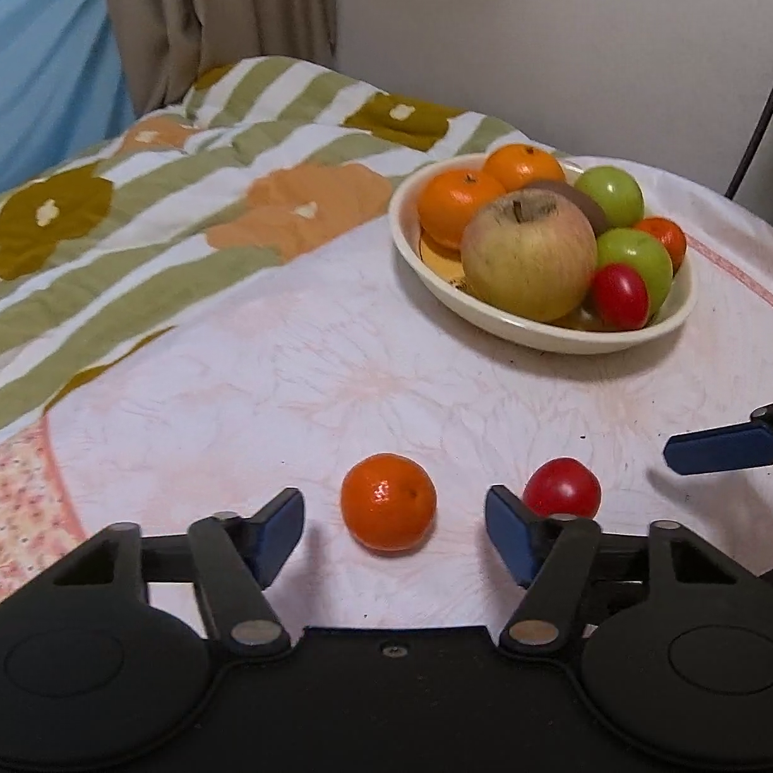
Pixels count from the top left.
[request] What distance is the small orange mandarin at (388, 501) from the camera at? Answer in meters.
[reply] 0.16 meters.
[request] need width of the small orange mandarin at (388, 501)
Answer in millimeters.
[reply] It measures about 37 millimeters.
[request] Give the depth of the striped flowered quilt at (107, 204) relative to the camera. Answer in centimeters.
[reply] Its depth is about 60 centimeters.
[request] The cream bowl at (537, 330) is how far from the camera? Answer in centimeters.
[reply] About 21 centimeters from the camera.
